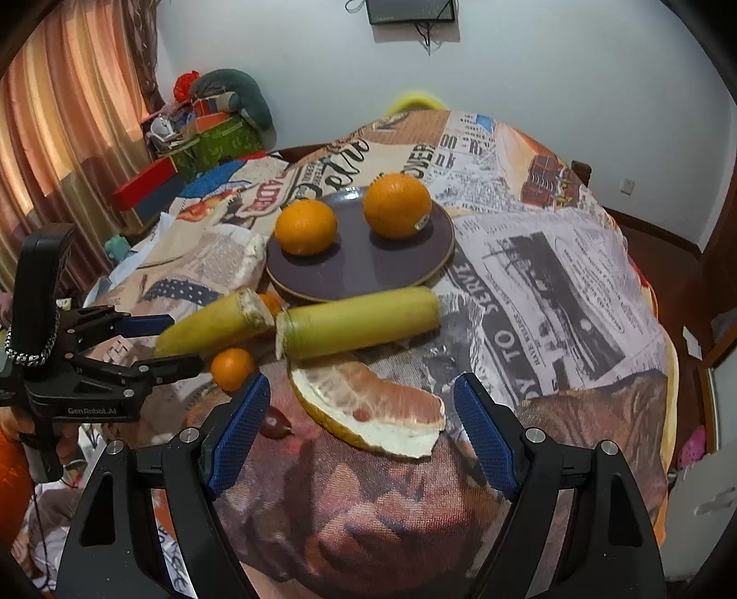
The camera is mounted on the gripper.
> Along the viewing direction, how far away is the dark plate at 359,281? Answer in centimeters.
Approx. 25.8 cm.
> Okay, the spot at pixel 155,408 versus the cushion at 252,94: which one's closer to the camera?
The spot at pixel 155,408.
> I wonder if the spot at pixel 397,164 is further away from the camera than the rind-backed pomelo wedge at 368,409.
Yes.
